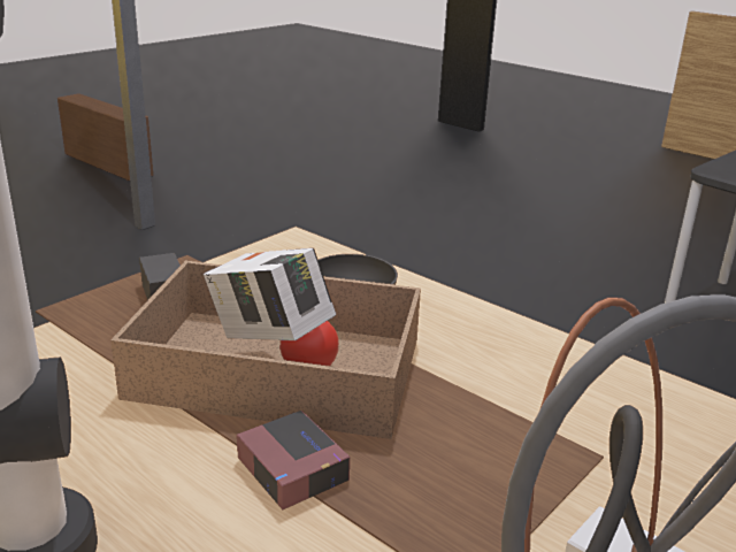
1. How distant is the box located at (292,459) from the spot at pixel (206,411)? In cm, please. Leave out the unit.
15.1
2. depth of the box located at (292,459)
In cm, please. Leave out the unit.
73.8
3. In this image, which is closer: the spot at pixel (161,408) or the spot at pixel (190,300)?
spot at pixel (161,408)
